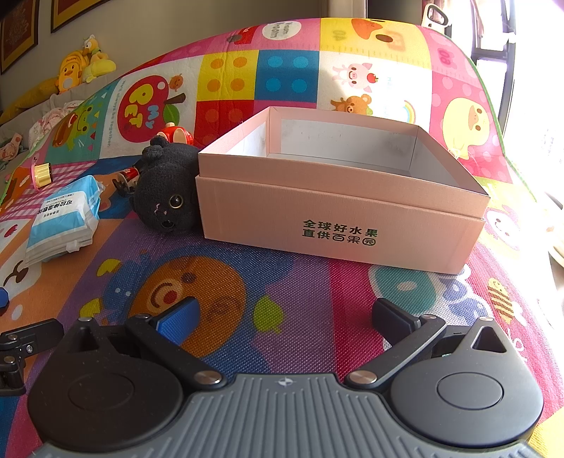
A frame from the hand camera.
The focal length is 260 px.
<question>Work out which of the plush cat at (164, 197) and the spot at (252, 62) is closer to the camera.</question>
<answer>the plush cat at (164, 197)</answer>
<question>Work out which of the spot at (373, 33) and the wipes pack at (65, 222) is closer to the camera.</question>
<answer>the wipes pack at (65, 222)</answer>
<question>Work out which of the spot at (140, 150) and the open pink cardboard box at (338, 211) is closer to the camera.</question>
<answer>the open pink cardboard box at (338, 211)</answer>
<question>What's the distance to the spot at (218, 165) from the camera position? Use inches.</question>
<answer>6.2 in</answer>
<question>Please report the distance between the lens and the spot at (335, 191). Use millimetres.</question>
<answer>153 mm</answer>
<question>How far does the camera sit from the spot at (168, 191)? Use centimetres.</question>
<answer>17.2 cm</answer>
